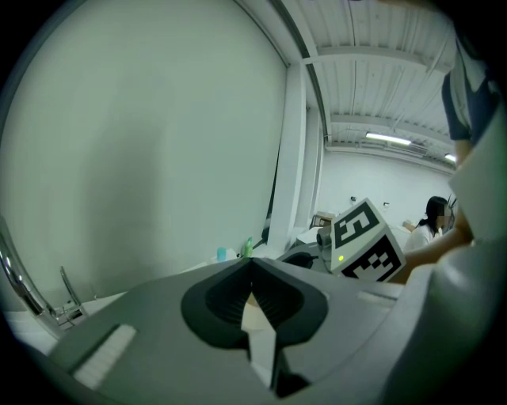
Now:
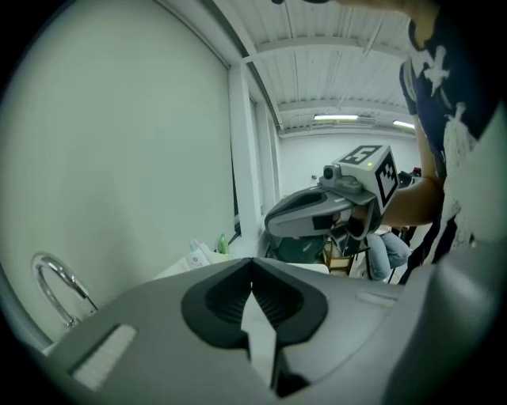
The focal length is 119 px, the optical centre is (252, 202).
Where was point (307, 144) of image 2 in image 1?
[353, 162]
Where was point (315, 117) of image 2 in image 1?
[367, 135]
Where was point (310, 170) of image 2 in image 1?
[351, 190]
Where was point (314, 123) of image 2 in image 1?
[363, 140]
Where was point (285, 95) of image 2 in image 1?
[340, 105]
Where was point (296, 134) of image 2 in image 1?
[343, 149]
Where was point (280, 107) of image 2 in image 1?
[332, 118]
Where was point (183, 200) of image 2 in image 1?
[219, 192]
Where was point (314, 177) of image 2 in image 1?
[353, 199]
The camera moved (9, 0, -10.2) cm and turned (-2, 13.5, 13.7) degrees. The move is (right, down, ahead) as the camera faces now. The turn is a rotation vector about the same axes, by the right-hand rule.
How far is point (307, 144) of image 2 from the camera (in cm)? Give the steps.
In image 1: (353, 162)
Lens distortion: too large to triangulate
Estimated depth ≈ 349.4 cm
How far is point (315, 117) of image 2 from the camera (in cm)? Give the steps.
In image 1: (367, 135)
Lens distortion: too large to triangulate
Estimated depth ≈ 242.2 cm
